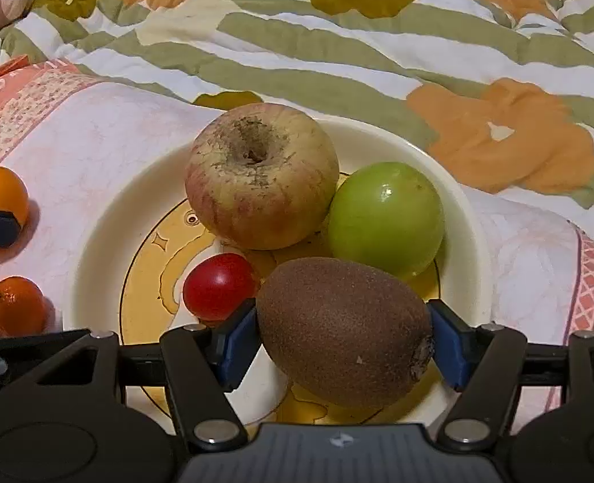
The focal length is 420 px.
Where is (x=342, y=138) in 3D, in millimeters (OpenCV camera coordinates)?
(26, -59, 237)

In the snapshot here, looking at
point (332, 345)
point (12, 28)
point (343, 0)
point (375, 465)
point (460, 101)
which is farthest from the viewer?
point (12, 28)

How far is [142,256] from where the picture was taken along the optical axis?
0.752 feet

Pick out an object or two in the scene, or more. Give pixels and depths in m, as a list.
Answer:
- big apple (261, 175): 0.178 m
- plate (471, 221): 0.181 m
- striped flowered quilt (391, 43): 0.654 m
- green fruit (386, 218): 0.172 m
- cherry tomato (218, 286): 0.187 m
- kiwi (346, 332): 0.115 m

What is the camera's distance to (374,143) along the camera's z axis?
22.8 centimetres

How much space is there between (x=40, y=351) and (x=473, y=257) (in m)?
0.169

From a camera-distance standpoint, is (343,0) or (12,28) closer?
(343,0)

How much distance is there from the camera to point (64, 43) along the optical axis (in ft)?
2.900

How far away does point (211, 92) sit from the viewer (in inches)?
26.77

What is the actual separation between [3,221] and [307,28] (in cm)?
68.2

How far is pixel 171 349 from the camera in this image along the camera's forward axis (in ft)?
0.300

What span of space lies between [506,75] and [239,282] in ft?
1.905

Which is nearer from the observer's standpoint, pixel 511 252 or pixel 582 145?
pixel 511 252

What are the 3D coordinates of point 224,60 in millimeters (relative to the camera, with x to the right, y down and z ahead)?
(-138, -327, 726)

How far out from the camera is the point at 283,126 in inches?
7.40

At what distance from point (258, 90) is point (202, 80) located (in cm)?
13.3

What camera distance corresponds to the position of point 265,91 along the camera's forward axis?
64.1 cm

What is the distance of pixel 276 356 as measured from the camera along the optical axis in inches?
5.03
